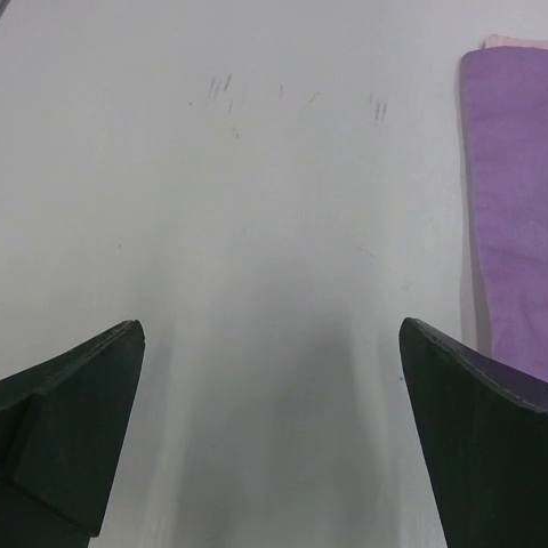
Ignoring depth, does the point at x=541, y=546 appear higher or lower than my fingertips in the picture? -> lower
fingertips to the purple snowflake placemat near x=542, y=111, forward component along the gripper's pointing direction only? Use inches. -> 5.3 in
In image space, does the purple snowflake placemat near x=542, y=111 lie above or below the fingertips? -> above
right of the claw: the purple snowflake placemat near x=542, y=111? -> yep
